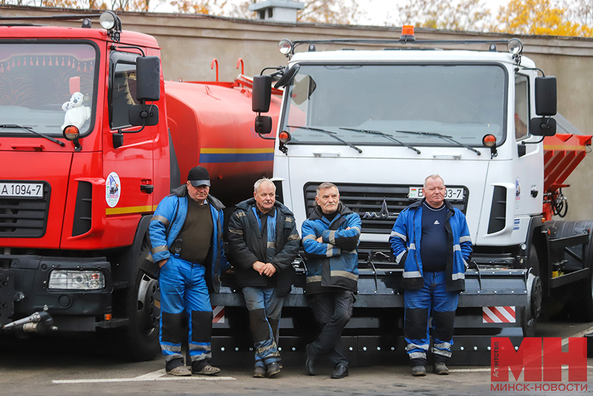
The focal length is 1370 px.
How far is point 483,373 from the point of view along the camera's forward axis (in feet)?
40.3

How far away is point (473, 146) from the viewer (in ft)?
43.1

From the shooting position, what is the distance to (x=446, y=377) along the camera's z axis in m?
11.9

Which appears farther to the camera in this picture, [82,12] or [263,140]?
[82,12]

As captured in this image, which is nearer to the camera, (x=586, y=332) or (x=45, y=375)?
(x=45, y=375)

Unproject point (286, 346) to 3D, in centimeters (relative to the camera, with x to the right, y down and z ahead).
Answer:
(-9, 136, 1255)

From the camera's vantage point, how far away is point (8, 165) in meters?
11.6

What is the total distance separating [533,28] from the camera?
61867 millimetres

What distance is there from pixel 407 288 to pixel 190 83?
6.03 metres

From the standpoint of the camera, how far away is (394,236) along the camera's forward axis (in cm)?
1231

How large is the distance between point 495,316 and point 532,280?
150cm

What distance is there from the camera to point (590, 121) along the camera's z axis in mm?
29852

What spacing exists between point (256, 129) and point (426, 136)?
6.61 feet

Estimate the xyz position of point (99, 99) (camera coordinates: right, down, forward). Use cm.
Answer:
(-169, -85, 1174)

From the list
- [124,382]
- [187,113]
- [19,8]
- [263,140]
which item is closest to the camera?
[124,382]

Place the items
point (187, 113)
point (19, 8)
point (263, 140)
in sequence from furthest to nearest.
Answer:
1. point (19, 8)
2. point (263, 140)
3. point (187, 113)

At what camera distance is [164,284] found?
11830mm

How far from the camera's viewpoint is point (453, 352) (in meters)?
12.4

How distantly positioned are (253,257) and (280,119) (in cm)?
251

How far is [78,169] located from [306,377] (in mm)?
2678

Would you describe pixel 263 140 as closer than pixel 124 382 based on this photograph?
No

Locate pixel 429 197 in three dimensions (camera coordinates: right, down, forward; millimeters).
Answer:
(1174, -3, 12093)

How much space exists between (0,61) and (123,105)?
3.73 feet
